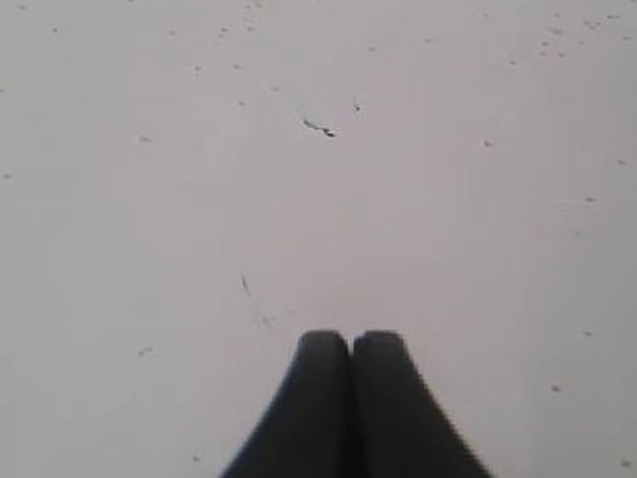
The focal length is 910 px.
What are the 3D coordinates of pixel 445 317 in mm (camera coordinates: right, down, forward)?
(37, 23, 267)

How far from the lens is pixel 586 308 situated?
266 mm

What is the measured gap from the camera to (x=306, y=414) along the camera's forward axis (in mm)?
95

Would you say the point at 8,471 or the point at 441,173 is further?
the point at 441,173

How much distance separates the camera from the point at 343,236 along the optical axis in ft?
0.948

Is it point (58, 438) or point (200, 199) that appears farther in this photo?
point (200, 199)

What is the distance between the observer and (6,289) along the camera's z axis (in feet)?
0.939

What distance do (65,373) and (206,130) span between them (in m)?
0.101

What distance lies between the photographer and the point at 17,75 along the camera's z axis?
1.153 feet

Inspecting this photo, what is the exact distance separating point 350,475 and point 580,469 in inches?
6.32

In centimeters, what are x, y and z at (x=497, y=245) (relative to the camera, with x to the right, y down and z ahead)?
(5.5, 0.2, 28.2)

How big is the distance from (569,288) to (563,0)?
13.9cm

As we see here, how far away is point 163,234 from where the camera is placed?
0.295 meters

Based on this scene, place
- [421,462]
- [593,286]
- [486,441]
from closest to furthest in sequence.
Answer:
[421,462]
[486,441]
[593,286]

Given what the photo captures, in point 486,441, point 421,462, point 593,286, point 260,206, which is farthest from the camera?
point 260,206

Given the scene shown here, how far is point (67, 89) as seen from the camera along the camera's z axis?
0.344 meters

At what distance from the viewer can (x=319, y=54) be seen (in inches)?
13.62

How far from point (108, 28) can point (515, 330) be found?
0.207 meters

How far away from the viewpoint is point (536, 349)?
25.9 cm

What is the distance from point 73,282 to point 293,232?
70mm

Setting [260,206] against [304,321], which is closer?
[304,321]

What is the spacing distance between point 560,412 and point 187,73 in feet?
0.609

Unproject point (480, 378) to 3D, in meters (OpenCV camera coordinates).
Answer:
(0.045, 0.038, 0.254)
